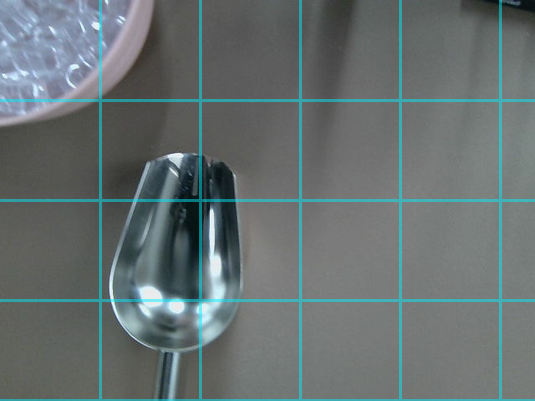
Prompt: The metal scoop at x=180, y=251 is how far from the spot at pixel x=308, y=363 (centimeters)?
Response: Approx. 14.2 cm.

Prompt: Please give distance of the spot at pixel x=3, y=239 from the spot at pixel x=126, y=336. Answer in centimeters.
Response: Approx. 13.0 cm.

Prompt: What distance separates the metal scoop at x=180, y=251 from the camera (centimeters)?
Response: Approx. 29.0 cm.

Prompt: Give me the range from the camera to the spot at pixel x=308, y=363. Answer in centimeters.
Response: Approx. 32.1 cm.

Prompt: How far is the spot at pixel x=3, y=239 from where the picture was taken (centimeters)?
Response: Approx. 32.1 cm.

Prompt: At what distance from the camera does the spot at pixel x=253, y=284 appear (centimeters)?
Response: Approx. 31.8 cm.

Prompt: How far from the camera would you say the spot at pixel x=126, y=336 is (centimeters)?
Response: Approx. 32.3 cm.

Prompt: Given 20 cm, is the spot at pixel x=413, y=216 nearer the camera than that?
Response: No.

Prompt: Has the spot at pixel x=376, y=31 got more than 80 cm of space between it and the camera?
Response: No.

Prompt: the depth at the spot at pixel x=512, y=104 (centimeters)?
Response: Approx. 30.3 cm.

